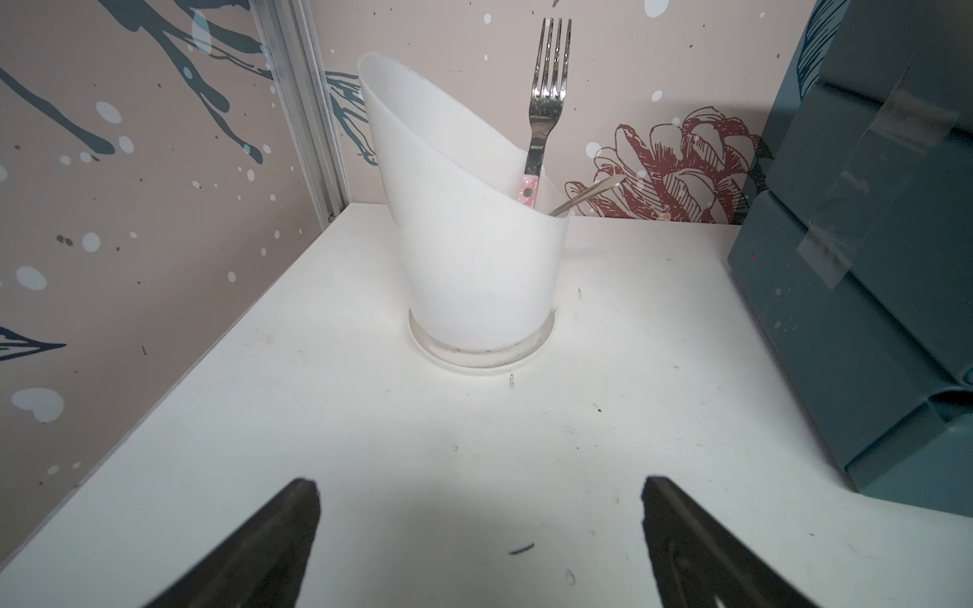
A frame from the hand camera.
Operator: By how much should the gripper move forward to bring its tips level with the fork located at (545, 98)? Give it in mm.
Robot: 205mm
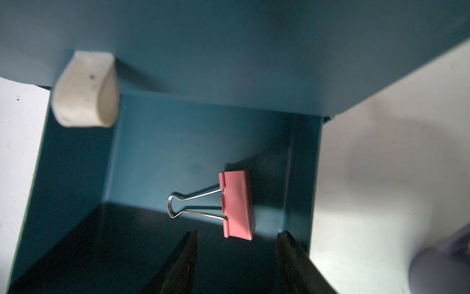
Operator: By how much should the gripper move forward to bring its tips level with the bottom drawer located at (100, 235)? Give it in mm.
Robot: 45mm
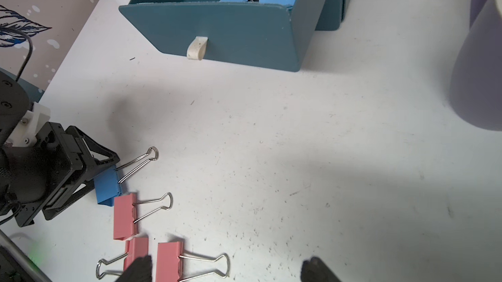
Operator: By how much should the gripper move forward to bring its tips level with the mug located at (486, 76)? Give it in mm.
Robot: 95mm
